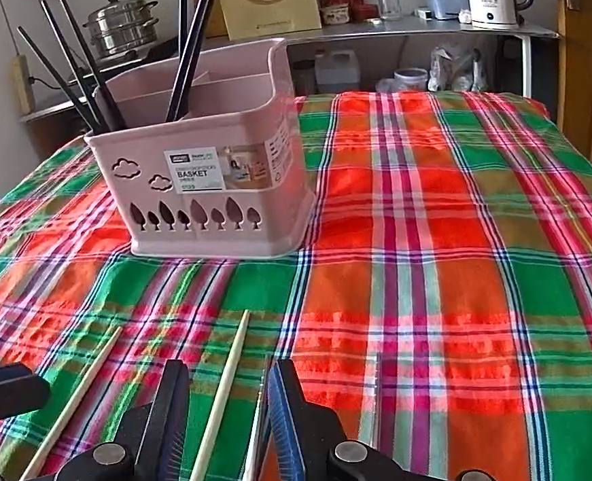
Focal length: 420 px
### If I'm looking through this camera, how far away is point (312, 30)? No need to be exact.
1.24 meters

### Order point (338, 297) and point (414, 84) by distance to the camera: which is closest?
point (338, 297)

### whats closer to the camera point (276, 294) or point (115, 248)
point (276, 294)

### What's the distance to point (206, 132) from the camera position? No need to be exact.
0.25 meters

